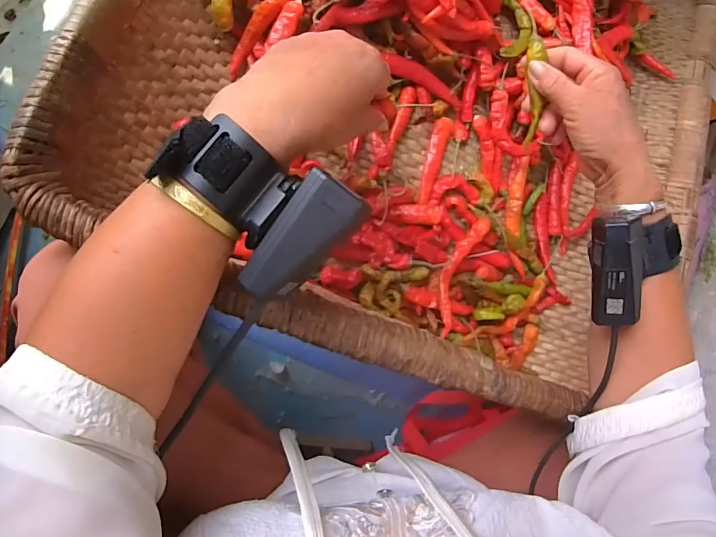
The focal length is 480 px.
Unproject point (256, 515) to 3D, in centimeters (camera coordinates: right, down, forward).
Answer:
(-6.2, 15.6, 26.3)

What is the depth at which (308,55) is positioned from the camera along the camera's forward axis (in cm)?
23.9

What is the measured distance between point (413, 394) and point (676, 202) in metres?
0.512

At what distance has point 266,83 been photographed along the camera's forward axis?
0.221 metres

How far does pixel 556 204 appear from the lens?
1.519 feet

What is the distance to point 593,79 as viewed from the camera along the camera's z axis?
11.27 inches

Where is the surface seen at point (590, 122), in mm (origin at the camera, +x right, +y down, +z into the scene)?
(157, -93, 283)

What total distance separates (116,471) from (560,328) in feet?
1.366

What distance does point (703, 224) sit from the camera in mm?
704

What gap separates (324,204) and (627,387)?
0.249 metres

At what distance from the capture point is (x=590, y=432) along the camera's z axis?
0.305 meters

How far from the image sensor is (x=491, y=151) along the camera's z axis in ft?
1.403

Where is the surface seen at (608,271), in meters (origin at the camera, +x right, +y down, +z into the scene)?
(0.150, 0.006, 0.260)

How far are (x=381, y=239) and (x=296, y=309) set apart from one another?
0.130 meters

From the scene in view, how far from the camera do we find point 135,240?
0.660 feet

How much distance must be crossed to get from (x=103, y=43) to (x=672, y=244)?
1.325 ft

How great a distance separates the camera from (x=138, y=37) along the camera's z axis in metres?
0.291
